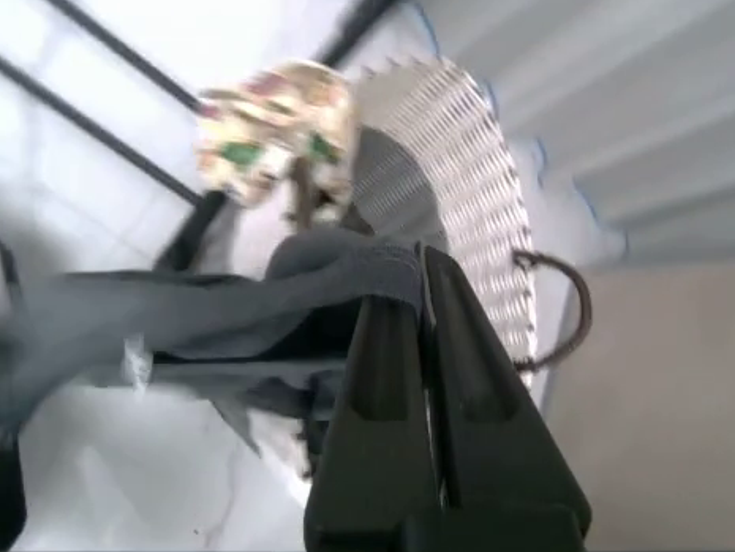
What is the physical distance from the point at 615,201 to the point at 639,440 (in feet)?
2.124

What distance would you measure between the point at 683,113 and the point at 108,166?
3.579 feet

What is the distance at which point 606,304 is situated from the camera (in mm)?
1243

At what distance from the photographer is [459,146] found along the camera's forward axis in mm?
666

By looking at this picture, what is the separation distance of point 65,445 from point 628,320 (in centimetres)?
113.6

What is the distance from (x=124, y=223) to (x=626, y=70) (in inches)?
38.48

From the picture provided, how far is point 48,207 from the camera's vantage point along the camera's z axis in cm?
74.3

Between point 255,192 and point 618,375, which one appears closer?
point 255,192

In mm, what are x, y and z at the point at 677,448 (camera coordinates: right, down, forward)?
(578, 322, 944)

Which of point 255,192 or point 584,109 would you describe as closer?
point 255,192

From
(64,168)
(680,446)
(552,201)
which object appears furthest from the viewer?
(552,201)

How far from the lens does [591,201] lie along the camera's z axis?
55.38 inches

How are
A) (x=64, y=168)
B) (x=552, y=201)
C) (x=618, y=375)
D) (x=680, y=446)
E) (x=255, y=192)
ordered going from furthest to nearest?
1. (x=552, y=201)
2. (x=618, y=375)
3. (x=680, y=446)
4. (x=64, y=168)
5. (x=255, y=192)

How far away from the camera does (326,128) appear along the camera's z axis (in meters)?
0.373

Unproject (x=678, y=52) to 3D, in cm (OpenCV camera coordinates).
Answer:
(58.7, -42.0, 94.9)

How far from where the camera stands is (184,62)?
2.919ft

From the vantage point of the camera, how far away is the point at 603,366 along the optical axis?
1.155 metres

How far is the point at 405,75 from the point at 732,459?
33.66 inches

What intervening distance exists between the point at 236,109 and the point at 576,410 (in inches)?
39.78

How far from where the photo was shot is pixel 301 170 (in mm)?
398

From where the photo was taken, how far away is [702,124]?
1035mm

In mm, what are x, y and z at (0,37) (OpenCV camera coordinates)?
(-541, -352, 746)
